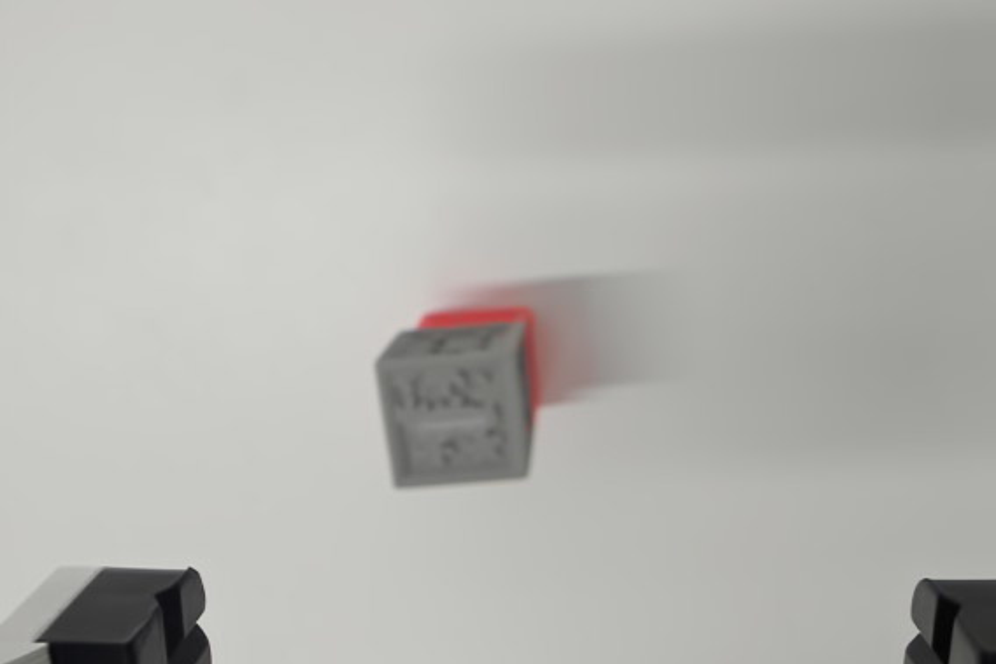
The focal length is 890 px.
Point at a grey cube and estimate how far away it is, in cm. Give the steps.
Pixel: (453, 386)
Edges: (382, 410), (527, 398)
Span in the image = √((527 - 382)² + (410 - 398)²) = 145 px
Actual span ≈ 5.7 cm
Depth = focal length × actual span / span in the image = 890 × 5.7 / 145 = 35.0 cm
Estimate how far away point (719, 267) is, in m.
0.437
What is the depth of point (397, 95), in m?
0.422
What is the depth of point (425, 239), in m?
0.438
